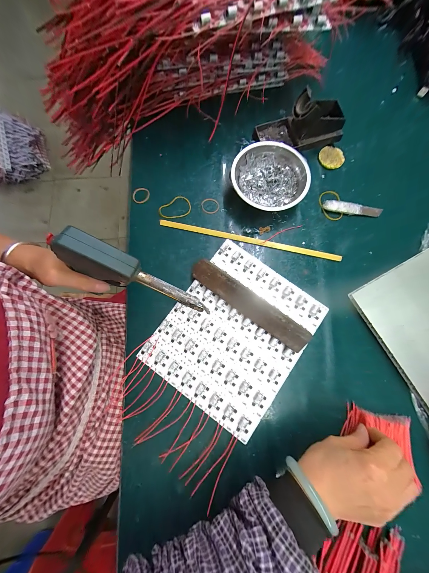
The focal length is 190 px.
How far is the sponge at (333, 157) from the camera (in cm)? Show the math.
Edge pixels: (317, 158), (345, 158)
True size parallel to the image plane ≈ 5.2 cm
Size in pixels = 345 − 317 = 28 px
Depth = focal length × true size ÷ size in pixels = 190 × 5.2 ÷ 28 = 35.3 cm
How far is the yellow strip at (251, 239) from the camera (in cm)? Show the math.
Edge pixels: (159, 222), (342, 259)
True size parallel to the image plane ≈ 32.2 cm
Size in pixels = √((342 − 159)² + (259 − 222)²) = 187 px
Depth = focal length × true size ÷ size in pixels = 190 × 32.2 ÷ 187 = 32.7 cm
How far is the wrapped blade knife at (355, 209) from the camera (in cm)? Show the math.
Edge pixels: (321, 204), (380, 214)
True size parallel to the image plane ≈ 10.5 cm
Size in pixels = √((380 − 321)² + (214 − 204)²) = 60 px
Depth = focal length × true size ÷ size in pixels = 190 × 10.5 ÷ 60 = 33.2 cm
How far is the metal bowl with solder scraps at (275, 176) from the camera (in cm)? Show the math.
Edge pixels: (230, 176), (311, 176)
True size parallel to the image plane ≈ 14.0 cm
Size in pixels = 311 − 230 = 81 px
Depth = focal length × true size ÷ size in pixels = 190 × 14.0 ÷ 81 = 32.8 cm
